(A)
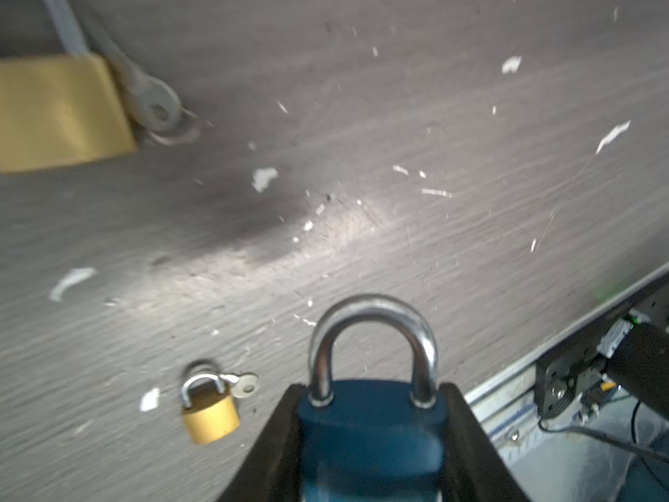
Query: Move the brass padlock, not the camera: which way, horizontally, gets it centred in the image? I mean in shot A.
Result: Right.
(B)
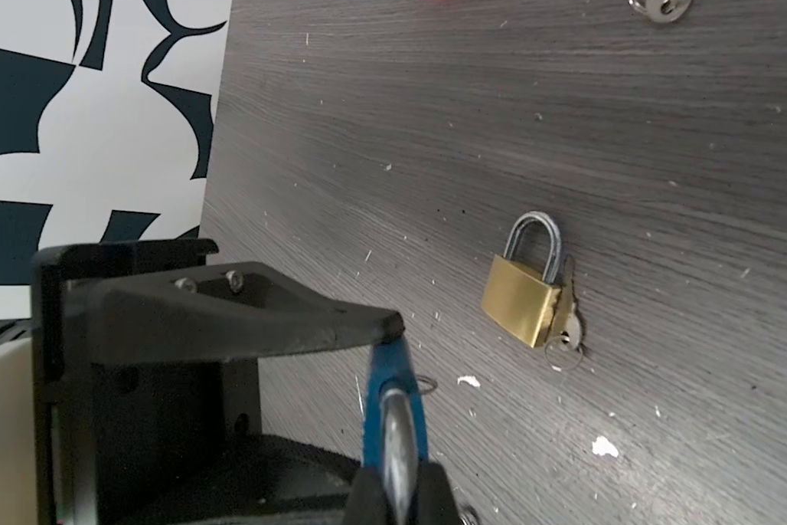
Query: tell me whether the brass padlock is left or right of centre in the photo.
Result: Right.
